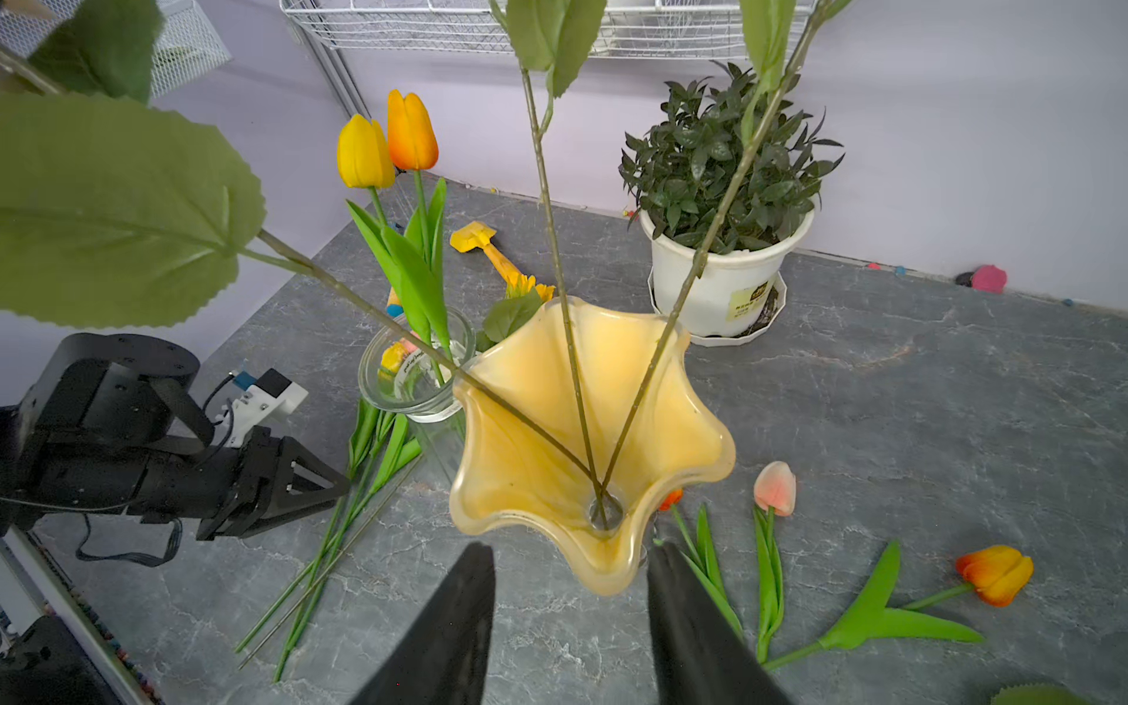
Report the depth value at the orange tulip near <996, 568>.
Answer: approximately 0.298 metres
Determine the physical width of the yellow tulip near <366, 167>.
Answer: approximately 0.034 metres
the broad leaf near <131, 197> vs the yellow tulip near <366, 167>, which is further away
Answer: the yellow tulip
